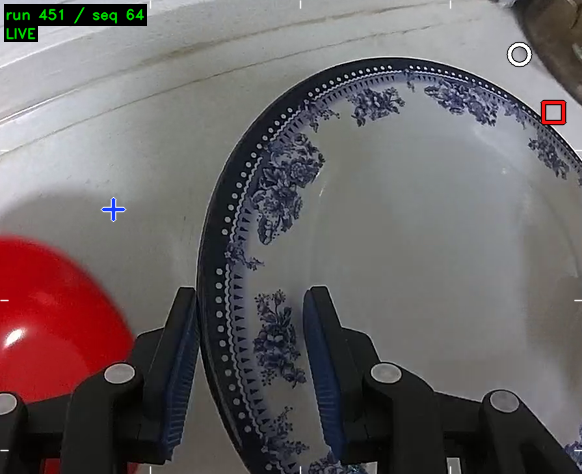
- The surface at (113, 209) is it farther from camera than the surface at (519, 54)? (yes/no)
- No.
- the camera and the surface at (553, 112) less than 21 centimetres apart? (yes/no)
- No.
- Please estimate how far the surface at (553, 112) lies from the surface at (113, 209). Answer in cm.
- ~42.1 centimetres.
